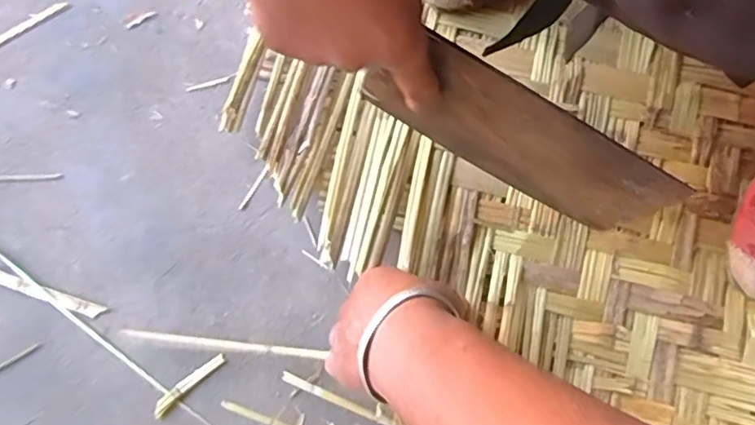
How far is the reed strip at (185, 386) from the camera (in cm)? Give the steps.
Opposite edges: (153, 416), (223, 354)
Physical size ≈ 7.1 cm
Apparent size = √((223 − 153)² + (416 − 354)²) = 94 px
Focal length ≈ 590 px
Distance from the camera = focal length × physical size / apparent size = 590 × 7.1 / 94 = 44.6 cm
